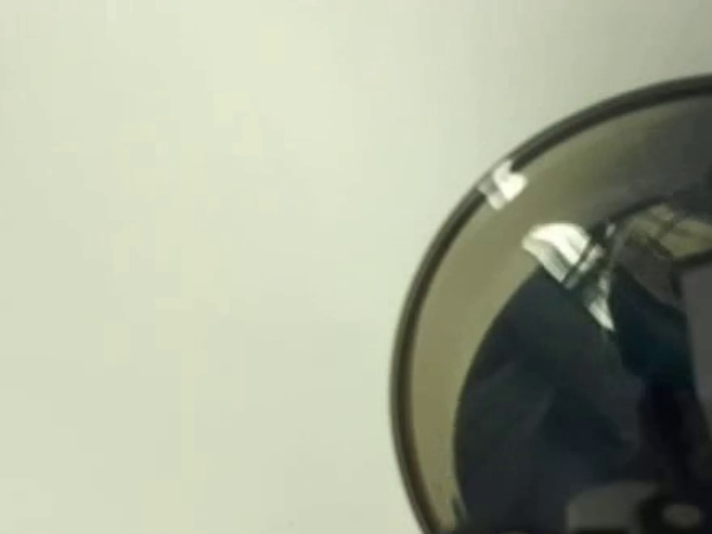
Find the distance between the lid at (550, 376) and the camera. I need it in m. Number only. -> 0.18
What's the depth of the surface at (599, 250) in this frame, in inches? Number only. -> 7
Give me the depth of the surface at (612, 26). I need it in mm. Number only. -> 248
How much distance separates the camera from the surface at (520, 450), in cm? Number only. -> 18
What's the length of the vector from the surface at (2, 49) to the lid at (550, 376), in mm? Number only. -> 180
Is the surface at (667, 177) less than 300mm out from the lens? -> yes
